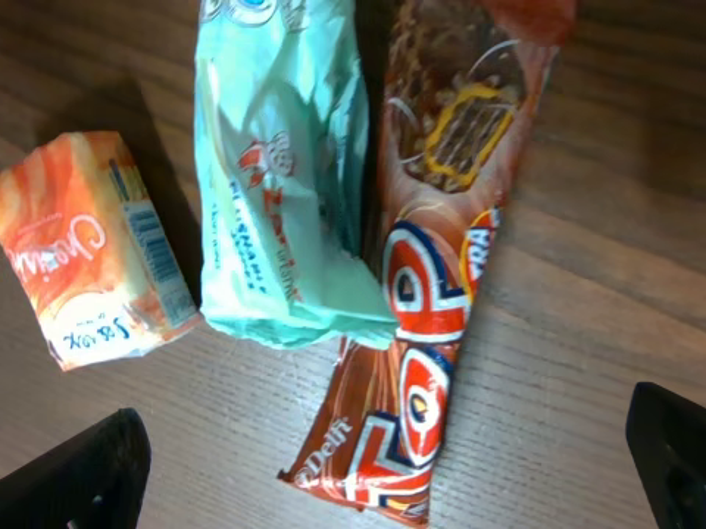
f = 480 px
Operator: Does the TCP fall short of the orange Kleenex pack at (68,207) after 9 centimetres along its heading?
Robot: no
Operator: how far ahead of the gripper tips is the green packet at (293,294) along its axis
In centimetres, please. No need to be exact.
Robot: about 4 centimetres
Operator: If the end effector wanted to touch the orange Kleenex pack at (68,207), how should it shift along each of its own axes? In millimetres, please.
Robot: left 96 millimetres / up 25 millimetres / forward 71 millimetres
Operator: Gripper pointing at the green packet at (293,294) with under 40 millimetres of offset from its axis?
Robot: yes
